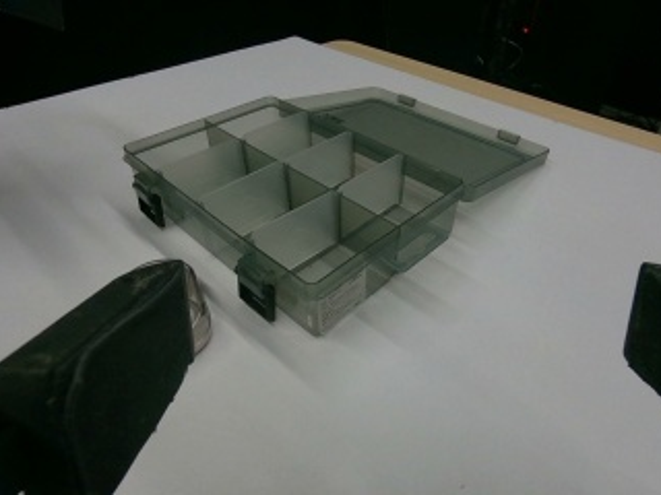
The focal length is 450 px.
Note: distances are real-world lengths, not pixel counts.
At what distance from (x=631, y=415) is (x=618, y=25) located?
163.5 centimetres

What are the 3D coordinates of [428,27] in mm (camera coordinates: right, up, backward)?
(357, 797, -1595)

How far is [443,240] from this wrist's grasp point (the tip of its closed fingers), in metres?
0.185

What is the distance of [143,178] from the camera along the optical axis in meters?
0.298

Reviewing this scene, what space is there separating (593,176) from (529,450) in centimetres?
25.6

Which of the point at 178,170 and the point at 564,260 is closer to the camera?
the point at 564,260

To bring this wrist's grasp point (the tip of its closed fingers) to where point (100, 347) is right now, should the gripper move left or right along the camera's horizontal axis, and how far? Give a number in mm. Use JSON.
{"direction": "left", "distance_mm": 47}

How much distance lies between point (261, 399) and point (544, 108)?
458 millimetres

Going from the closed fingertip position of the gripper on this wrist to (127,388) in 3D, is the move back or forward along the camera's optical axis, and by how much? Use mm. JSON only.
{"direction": "back", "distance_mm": 47}

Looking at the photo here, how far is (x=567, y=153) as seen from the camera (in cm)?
37.8

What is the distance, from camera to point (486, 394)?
0.677 feet

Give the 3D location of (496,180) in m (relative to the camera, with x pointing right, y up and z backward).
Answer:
(0.126, 0.051, -0.329)

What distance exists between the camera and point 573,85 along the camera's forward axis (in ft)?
5.141

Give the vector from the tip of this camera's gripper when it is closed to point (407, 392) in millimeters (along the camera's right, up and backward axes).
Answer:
(19, -62, -98)

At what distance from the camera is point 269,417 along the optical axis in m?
0.204

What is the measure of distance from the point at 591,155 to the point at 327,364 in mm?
309

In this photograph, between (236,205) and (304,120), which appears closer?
(236,205)

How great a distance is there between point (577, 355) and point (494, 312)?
0.047 metres

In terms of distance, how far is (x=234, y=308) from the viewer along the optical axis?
255mm

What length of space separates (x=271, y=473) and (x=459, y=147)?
303 mm

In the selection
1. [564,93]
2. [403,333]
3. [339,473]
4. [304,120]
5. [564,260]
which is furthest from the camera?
[564,93]

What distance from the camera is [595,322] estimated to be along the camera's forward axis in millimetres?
236

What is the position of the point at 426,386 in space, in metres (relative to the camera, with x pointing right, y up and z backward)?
(0.046, -0.067, -0.211)

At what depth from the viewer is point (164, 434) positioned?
0.657 feet

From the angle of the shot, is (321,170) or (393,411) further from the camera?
(321,170)

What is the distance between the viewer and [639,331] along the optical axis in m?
0.079

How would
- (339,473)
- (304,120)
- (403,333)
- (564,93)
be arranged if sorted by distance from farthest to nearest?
1. (564,93)
2. (304,120)
3. (403,333)
4. (339,473)
